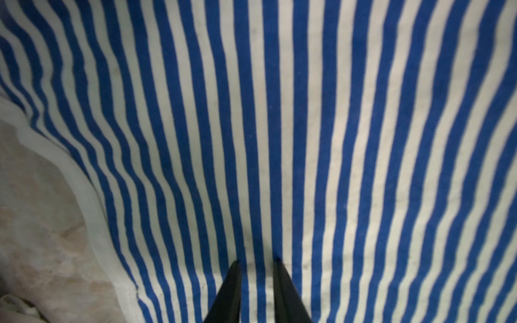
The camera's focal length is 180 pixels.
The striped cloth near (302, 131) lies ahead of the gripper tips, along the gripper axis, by 1.3 centimetres.
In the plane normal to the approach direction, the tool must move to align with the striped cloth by 2.1 centimetres to the right and 6.5 centimetres up.
